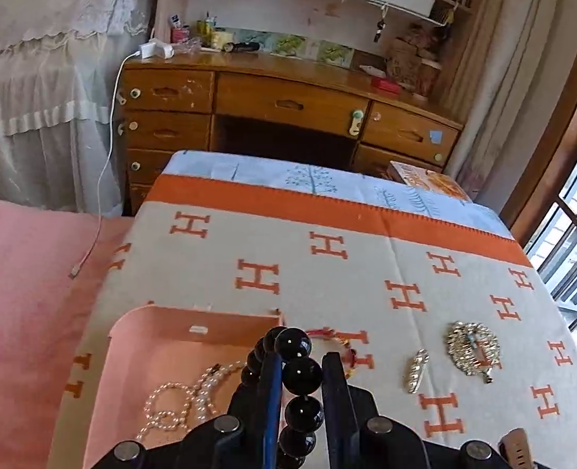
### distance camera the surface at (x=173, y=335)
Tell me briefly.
Roughly 10.1 inches.

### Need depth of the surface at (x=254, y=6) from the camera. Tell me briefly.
Around 47.5 inches.

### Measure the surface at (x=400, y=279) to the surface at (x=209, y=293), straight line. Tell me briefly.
Just about 9.1 inches.

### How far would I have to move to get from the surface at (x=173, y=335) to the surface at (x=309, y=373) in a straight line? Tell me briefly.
Around 7.2 inches, point to point.

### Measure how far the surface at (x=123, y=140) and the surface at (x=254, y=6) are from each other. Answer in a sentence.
They're about 32.7 inches apart.

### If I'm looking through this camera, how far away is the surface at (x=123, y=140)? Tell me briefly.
Depth: 43.5 inches.

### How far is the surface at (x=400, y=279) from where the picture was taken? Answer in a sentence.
It's 15.1 inches away.

